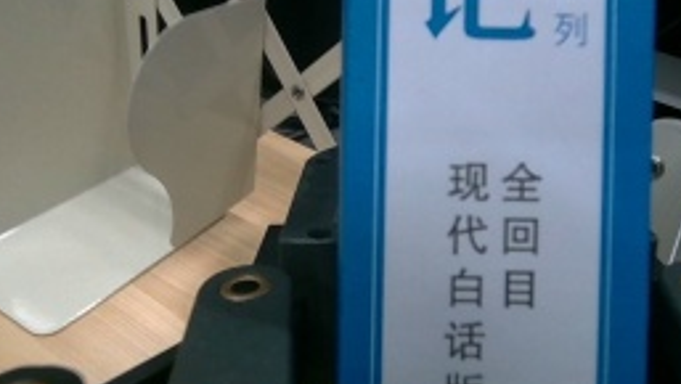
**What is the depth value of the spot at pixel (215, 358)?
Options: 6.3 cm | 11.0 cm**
6.3 cm

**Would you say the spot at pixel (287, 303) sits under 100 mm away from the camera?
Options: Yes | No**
Yes

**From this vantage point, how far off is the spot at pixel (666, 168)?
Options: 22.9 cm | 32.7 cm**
22.9 cm

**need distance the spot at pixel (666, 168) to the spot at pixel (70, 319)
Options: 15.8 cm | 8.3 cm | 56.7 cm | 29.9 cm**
29.9 cm

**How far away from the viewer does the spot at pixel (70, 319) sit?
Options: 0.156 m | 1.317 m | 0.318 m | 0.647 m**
0.318 m

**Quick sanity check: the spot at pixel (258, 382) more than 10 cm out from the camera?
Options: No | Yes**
No

